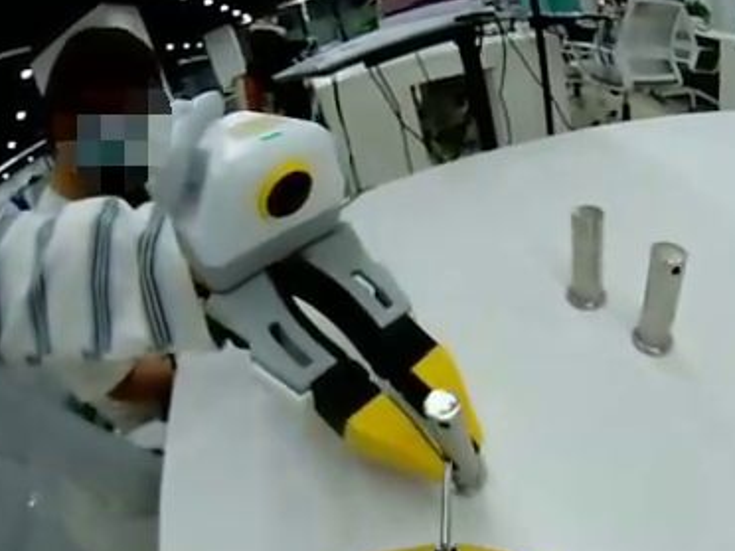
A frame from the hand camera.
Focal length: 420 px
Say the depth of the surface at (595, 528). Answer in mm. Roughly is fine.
Around 134 mm.
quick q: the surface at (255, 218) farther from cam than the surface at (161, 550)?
No.
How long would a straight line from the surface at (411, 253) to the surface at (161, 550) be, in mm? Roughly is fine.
Around 291 mm.
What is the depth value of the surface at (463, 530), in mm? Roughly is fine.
Around 156 mm.
